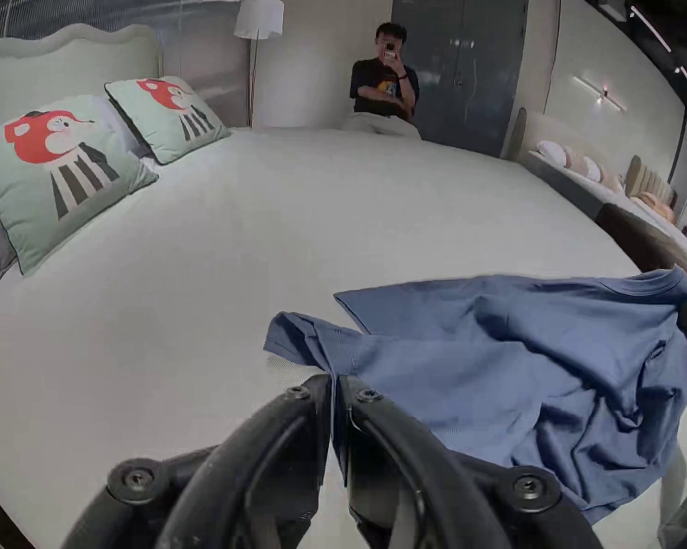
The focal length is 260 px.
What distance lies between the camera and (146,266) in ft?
0.979

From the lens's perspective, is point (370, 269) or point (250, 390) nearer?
point (250, 390)

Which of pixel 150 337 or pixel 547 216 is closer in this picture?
pixel 150 337

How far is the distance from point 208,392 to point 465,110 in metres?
3.072

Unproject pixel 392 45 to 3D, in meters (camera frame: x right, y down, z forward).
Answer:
(0.288, -1.308, 1.110)

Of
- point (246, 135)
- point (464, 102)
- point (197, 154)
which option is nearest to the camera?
point (197, 154)

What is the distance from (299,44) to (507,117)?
2.307 metres

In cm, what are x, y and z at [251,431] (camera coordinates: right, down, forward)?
(-2.7, 4.7, 6.7)

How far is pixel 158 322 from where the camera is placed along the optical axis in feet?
0.772

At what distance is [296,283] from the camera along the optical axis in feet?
0.988

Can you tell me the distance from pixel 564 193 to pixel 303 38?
8.974ft

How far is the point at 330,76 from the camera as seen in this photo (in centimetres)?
205.9

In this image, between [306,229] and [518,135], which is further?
[518,135]

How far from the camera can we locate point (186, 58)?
1109 millimetres

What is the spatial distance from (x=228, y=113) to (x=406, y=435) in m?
2.494

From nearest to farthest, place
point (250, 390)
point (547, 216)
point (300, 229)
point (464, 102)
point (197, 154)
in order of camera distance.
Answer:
point (250, 390) < point (300, 229) < point (547, 216) < point (197, 154) < point (464, 102)

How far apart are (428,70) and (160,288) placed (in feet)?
9.469

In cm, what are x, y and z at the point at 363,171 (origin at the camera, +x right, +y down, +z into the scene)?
(5.1, -25.9, 63.0)

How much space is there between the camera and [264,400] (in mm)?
193

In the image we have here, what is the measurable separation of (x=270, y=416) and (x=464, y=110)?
3.080 metres

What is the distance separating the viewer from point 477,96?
2.114 metres

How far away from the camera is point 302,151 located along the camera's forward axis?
753 mm

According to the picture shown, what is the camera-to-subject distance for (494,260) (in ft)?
1.232
